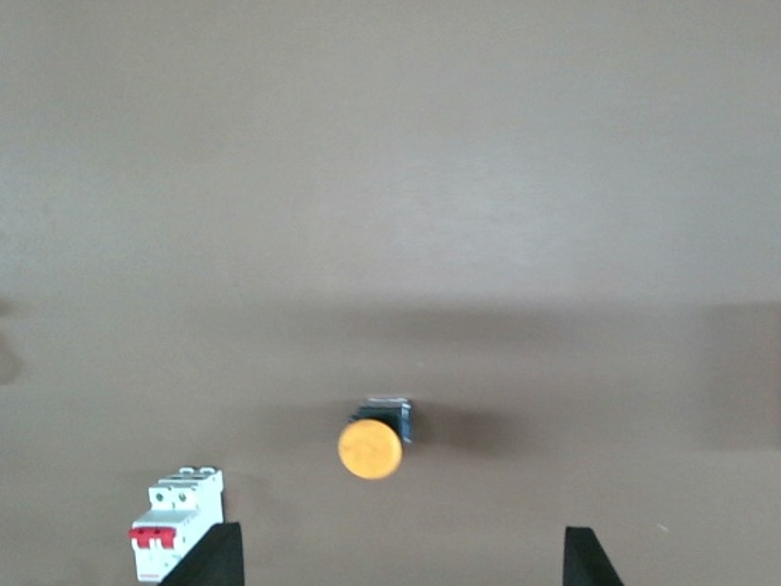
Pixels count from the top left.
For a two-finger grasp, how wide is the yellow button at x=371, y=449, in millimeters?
41 millimeters.
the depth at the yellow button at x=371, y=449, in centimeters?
35.4 centimeters.
